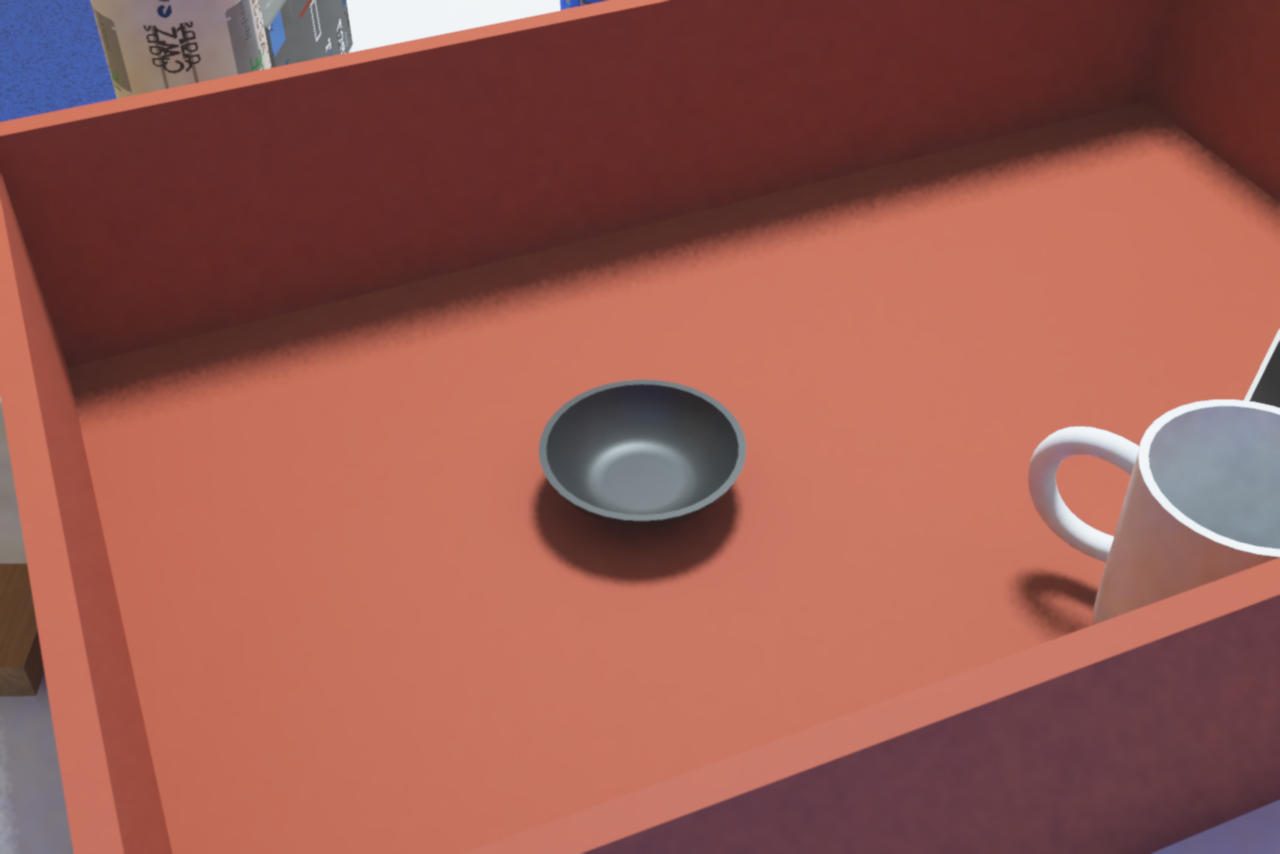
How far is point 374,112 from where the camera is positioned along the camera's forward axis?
650mm

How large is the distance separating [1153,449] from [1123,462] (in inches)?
0.44

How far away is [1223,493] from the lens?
1.805ft

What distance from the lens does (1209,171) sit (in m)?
0.779

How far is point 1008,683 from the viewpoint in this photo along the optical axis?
38.6 cm

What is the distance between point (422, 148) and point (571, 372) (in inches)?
4.74

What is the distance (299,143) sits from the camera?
25.40 inches

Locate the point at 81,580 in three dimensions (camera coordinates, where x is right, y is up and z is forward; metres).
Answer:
(-0.164, -0.045, 0.443)

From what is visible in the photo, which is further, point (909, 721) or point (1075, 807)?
point (1075, 807)

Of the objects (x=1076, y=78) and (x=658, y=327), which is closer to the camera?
(x=658, y=327)

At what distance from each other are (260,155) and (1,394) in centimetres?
20.1

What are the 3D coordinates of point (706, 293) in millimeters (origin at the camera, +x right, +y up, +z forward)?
(31, 62, 705)

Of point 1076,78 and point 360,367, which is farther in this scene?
point 1076,78

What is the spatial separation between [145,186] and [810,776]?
40.5 cm

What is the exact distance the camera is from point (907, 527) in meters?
0.591

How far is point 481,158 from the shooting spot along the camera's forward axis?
686mm

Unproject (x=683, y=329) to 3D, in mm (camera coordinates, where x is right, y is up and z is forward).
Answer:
(20, 44, 685)

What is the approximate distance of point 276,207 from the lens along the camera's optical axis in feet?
2.165

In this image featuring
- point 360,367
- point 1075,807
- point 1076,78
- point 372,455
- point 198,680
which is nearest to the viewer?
point 1075,807

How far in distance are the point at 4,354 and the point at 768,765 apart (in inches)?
11.33

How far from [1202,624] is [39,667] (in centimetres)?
39.2

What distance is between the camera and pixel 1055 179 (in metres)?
0.775

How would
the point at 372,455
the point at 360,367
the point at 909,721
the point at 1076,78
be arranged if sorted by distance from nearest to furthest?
the point at 909,721 → the point at 372,455 → the point at 360,367 → the point at 1076,78
